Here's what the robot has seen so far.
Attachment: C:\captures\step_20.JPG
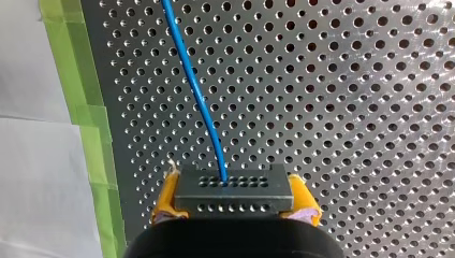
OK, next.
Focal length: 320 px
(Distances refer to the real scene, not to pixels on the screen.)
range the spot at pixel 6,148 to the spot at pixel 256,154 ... 35.1 centimeters
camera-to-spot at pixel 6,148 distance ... 44.9 centimeters
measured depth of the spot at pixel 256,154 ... 36.5 centimeters
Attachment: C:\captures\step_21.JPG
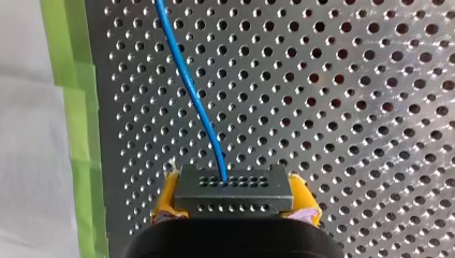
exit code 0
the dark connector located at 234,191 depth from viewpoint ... 11.3 centimeters
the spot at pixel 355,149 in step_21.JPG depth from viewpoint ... 28.8 centimeters
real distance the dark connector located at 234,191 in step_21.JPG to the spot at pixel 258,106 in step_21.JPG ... 18.8 centimeters
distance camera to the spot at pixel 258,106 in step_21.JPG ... 29.4 centimeters
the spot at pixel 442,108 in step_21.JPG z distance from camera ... 26.0 centimeters
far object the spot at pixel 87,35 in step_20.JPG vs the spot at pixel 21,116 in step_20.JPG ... The spot at pixel 21,116 in step_20.JPG
